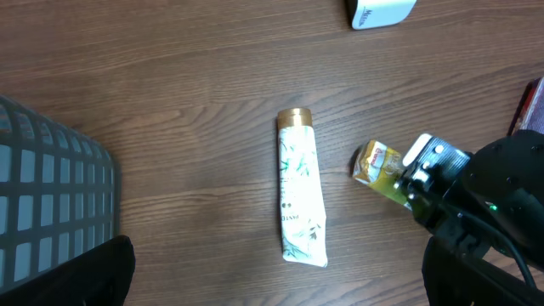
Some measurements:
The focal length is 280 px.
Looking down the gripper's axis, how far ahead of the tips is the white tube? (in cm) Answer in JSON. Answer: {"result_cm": 22.5}
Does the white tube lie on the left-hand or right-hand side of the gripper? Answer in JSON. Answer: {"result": "right"}
